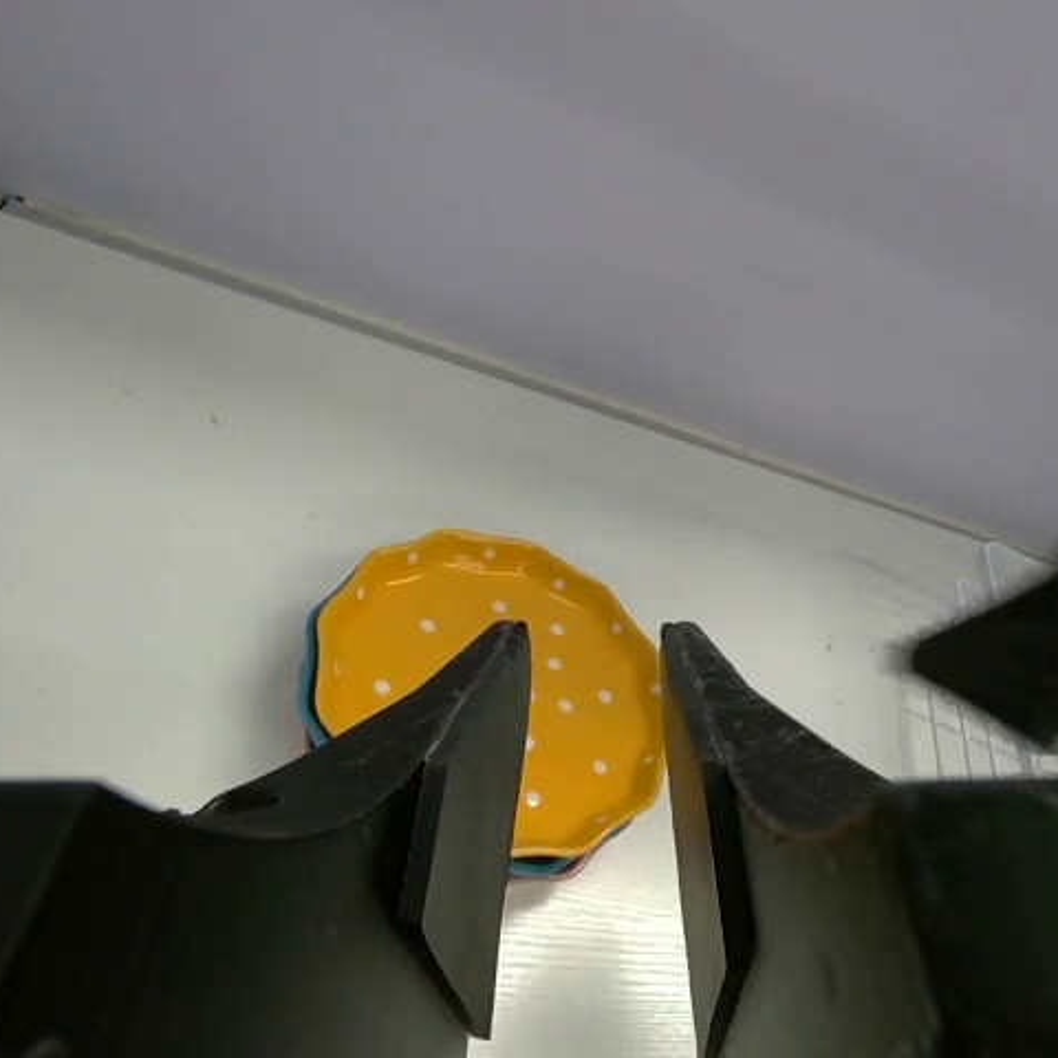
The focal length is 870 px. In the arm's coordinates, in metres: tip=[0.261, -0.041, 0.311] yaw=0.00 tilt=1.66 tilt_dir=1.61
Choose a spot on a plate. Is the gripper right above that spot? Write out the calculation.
Plate: at (422, 596)
Going straight down, the gripper lands at: (298, 1056)
Gap right in the picture ≈ 0.005 m
Gap up in the picture ≈ 0.214 m
Picture right, in the arm's axes = (cos(yaw), sin(yaw)) = (cos(0.00), sin(0.00)) = (1.000, 0.000)
Picture up, in the arm's axes = (-sin(yaw), cos(yaw)) = (0.000, 1.000)
Move = gap right × picture right + gap up × picture up = 0.005 × (1.000, 0.000) + 0.214 × (0.000, 1.000) = (0.005, 0.214) m
New position = tip + move = (0.261, -0.041) + (0.005, 0.214) = (0.266, 0.173) m
Length of the move = √(0.005² + 0.214²) = 0.214 m
Lined up (within 0.02 m)? 0.214 ≥ 0.02, so no
